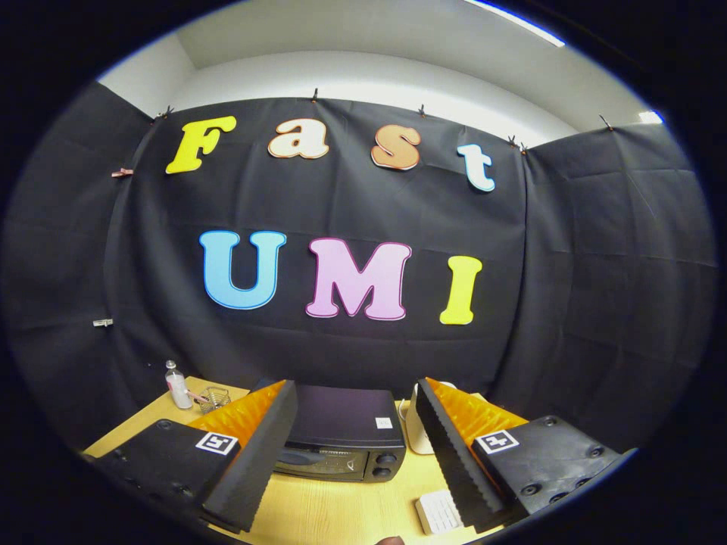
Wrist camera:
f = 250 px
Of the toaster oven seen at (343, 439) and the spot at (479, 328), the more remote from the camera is the spot at (479, 328).
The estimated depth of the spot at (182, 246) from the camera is 0.769 metres.
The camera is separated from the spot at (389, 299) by 0.866 metres.
